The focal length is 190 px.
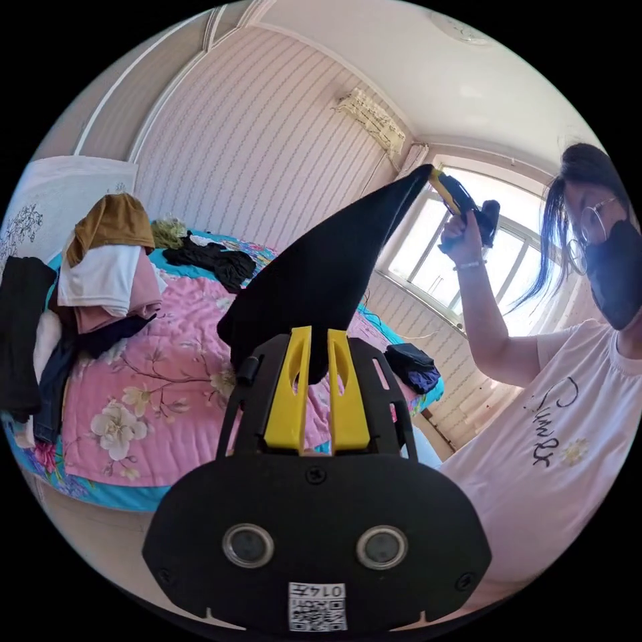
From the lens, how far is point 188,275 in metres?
0.689

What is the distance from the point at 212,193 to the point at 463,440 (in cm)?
310.0

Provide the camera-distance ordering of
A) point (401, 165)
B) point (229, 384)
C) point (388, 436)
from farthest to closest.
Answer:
point (401, 165)
point (229, 384)
point (388, 436)

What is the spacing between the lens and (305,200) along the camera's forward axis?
164.5cm

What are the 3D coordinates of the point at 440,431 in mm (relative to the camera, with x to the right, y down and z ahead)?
(1112, 984, 1416)

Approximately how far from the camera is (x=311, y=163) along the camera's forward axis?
1.395 metres

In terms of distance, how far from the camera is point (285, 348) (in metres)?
0.099

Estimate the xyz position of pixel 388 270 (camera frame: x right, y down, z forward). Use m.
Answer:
(0.806, -0.698, 2.171)

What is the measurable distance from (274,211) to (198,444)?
74.54 inches

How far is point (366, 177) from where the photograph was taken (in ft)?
5.616

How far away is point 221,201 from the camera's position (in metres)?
1.290

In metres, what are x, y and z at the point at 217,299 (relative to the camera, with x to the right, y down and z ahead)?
(-0.404, -0.104, 0.649)

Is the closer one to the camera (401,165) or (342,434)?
(342,434)

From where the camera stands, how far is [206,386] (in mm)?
367

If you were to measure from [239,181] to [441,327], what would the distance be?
224.2 cm

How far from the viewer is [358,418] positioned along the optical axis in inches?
2.66

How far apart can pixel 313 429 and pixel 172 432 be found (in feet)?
1.050

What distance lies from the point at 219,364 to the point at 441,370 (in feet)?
5.735

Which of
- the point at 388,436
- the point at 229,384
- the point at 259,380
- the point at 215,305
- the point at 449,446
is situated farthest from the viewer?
the point at 449,446

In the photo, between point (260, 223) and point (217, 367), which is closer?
point (217, 367)

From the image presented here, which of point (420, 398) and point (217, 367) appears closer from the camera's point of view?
point (217, 367)

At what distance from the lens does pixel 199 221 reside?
4.262 ft

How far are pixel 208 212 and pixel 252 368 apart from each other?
1.864 metres
